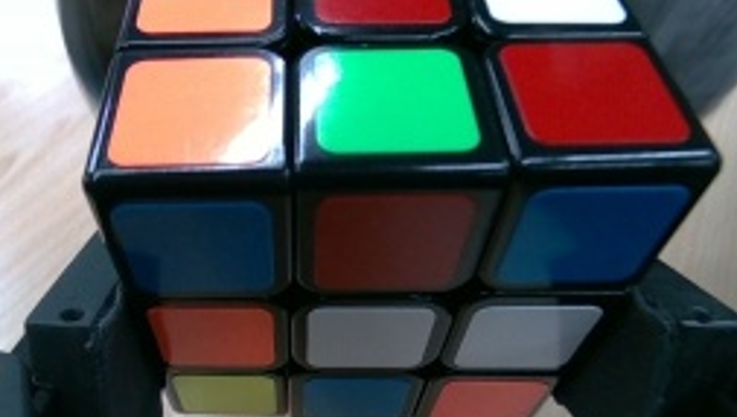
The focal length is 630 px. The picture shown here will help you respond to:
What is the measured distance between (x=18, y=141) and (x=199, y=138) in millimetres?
299

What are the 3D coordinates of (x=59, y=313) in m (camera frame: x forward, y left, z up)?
(0.070, 0.037, -0.012)

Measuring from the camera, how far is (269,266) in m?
0.073

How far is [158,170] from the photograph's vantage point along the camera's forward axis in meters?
0.062

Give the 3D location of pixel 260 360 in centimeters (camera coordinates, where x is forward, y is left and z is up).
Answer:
(8.8, 1.5, -2.2)

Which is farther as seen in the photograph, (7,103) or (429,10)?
(7,103)

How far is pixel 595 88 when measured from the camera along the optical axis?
0.073 meters

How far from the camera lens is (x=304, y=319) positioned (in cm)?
8.2

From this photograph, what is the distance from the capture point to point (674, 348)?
77mm

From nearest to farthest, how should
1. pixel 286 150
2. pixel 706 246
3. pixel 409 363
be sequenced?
1. pixel 286 150
2. pixel 409 363
3. pixel 706 246

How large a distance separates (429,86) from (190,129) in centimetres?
2.6

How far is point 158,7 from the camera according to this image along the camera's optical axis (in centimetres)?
7.6

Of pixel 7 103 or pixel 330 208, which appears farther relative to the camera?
pixel 7 103

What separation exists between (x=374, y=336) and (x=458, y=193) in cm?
2.8

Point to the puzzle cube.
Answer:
[388,158]

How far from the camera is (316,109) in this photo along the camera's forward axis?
0.069m

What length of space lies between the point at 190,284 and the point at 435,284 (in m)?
0.030

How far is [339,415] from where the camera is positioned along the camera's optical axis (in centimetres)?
10.0
